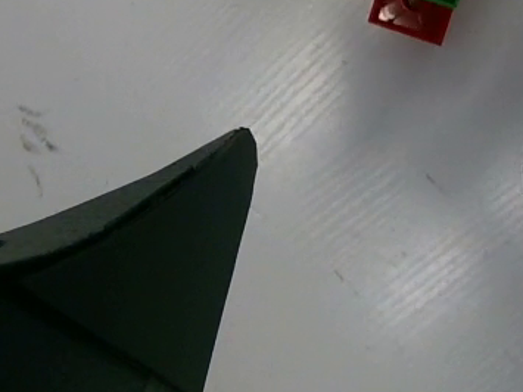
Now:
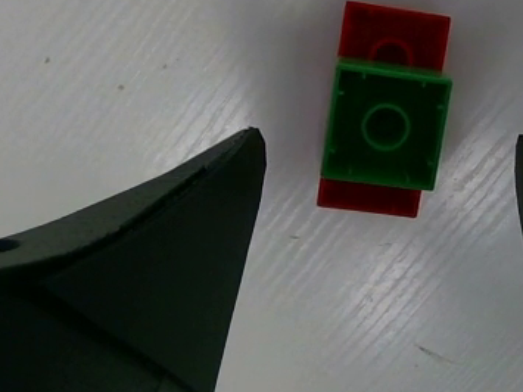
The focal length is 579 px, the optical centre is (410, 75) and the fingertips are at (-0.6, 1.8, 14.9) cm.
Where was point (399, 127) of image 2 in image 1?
out of view
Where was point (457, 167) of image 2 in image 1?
[478, 28]
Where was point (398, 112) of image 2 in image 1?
out of view
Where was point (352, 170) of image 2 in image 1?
out of view
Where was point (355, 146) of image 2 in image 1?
out of view
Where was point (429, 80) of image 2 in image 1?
out of view
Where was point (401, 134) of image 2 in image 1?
out of view
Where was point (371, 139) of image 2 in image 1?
out of view
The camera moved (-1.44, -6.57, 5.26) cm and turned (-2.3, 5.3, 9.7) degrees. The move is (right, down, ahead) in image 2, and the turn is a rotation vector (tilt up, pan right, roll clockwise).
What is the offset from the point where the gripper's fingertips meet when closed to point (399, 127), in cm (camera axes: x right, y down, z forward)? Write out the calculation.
Match in image 1: out of view, so can't triangulate
Depth ≈ 15.8 cm
Right of the camera = (x - centre x) · depth / focal length = (399 - 410) · 15.8 / 579 = -0.3 cm
Down from the camera = (y - centre y) · depth / focal length = (127 - 75) · 15.8 / 579 = 1.4 cm
From the fingertips = (right, down, depth) - fingertips = (-0.3, 1.4, 15.8) - (-0.6, 1.8, 14.9) = (0.3, -0.4, 0.9) cm
Would closing now pinch that exact spot? maybe
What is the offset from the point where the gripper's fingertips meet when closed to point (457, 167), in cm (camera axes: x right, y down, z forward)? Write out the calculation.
Match in image 1: (478, 28)
Lens distortion: small
Without the rotation = (478, 28) rotated by (2.3, -5.3, -9.7) degrees = (414, -1)
Disparity in y = -1 - 167 = -168 px
Pixels from centre = -1 - 75 = -76 px
Depth = (focal length · move down - pixels from centre · move ahead) / disparity = (579 · (-6.57) - (-76) · 5.26) / (-168) = (-3804.03 - (-399.76)) / (-168) = -3404.27 / (-168) = 20.3 cm
Right of the camera = (x - centre x) · depth / focal length = (457 - 410) · 20.3 / 579 = 1.6 cm
Down from the camera = (y - centre y) · depth / focal length = (167 - 75) · 20.3 / 579 = 3.2 cm
From the fingertips = (right, down, depth) - fingertips = (1.6, 3.2, 20.3) - (-0.6, 1.8, 14.9) = (2.2, 1.4, 5.4) cm
Would closing now pinch that exact spot? no
